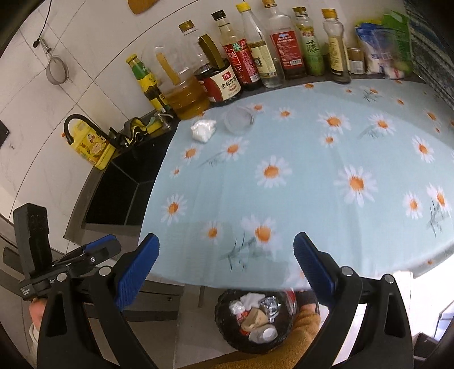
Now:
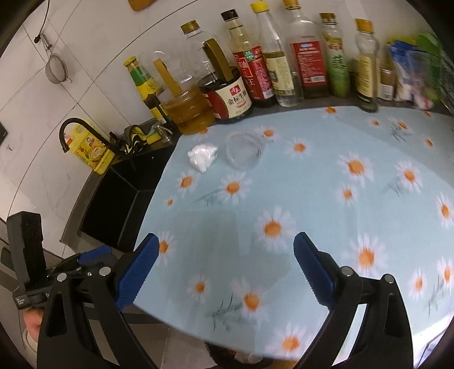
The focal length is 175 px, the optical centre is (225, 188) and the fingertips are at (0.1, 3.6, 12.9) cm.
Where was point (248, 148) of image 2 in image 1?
[243, 116]
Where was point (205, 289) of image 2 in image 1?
[217, 234]
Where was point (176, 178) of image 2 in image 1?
[180, 152]
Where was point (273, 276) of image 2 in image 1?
[279, 207]
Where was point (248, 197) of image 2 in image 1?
[246, 153]
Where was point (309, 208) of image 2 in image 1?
[299, 153]
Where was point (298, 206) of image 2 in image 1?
[290, 153]
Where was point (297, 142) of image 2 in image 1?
[283, 110]
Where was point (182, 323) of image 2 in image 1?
[197, 273]
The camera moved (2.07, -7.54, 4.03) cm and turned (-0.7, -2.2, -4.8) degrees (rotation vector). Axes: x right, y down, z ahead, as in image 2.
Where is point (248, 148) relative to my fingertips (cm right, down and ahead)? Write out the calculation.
Same point in image 1: (243, 116)
Lens distortion: too large to triangulate
Depth by eye ~ 32.3 cm
Right of the camera ~ 4.4 cm
Down from the camera ~ -7.6 cm
From the fingertips = (right, down, depth) - fingertips = (4.4, -7.6, 32.3) - (0.1, 3.6, 12.9) = (4.3, -11.2, 19.4) cm
If I closed now, would that point be between the fingertips? no
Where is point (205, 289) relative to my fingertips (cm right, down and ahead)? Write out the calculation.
Same point in image 1: (217, 234)
Lens distortion: too large to triangulate
Depth by eye ~ 20.7 cm
Right of the camera ~ -2.7 cm
Down from the camera ~ 13.8 cm
From the fingertips = (right, down, depth) - fingertips = (-2.7, 13.8, 20.7) - (0.1, 3.6, 12.9) = (-2.8, 10.2, 7.8) cm
If I closed now, would that point be between the fingertips? no
